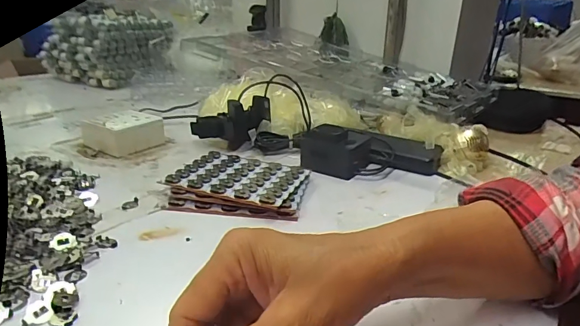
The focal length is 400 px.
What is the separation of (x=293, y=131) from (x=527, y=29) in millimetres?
1286

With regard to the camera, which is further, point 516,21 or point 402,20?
point 516,21

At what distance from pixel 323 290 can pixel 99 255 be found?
0.237 meters

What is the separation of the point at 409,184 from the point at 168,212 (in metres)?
0.302

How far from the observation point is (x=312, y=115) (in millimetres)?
623

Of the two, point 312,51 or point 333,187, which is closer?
point 333,187

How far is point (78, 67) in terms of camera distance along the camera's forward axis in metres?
0.951

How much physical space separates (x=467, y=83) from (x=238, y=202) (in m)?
0.614

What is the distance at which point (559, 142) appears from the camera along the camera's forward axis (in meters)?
0.700

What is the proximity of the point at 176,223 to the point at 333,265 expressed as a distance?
0.798 ft

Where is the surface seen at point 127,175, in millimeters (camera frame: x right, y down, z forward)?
(-207, 16, 515)

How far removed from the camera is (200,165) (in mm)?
513

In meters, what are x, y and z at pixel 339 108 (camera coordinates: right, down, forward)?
(0.083, -0.091, 0.672)

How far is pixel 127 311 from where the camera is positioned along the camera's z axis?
29.2cm

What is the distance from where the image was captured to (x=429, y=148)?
1.888 feet

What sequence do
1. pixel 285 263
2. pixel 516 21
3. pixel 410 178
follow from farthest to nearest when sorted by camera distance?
1. pixel 516 21
2. pixel 410 178
3. pixel 285 263

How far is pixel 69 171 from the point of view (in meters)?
0.510

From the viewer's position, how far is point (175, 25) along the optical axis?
3.709ft

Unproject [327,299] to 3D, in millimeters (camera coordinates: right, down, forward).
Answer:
(19, 70, 207)

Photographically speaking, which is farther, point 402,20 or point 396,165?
point 402,20

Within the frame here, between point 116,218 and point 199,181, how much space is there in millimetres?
97

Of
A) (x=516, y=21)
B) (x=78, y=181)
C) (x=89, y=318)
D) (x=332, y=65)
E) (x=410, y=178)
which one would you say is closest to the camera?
(x=89, y=318)

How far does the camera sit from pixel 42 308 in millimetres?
287
